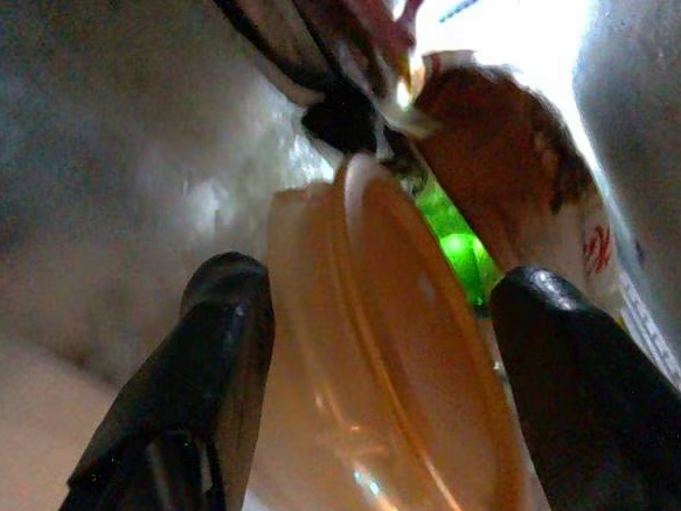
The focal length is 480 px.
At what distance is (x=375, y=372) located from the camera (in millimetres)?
100

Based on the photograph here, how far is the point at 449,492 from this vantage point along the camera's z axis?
10.5cm

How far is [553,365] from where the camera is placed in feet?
0.236

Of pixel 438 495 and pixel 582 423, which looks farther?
pixel 438 495

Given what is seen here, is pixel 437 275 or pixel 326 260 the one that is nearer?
pixel 326 260

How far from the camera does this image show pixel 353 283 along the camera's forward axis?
4.19 inches

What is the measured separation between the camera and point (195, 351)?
0.214ft

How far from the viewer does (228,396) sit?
63 millimetres

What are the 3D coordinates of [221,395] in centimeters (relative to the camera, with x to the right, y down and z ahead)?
(-1.5, 1.8, 6.2)

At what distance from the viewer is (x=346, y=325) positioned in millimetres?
101

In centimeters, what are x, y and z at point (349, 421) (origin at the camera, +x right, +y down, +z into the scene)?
(0.2, 3.4, 9.7)

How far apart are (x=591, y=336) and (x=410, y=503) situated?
0.057 meters

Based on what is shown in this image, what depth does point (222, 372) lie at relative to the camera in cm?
6.4

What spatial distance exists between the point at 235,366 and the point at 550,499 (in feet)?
0.179

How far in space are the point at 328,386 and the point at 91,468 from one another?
49mm

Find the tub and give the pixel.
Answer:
(411, 404)

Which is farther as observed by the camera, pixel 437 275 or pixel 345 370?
pixel 437 275

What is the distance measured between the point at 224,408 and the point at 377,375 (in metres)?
0.045
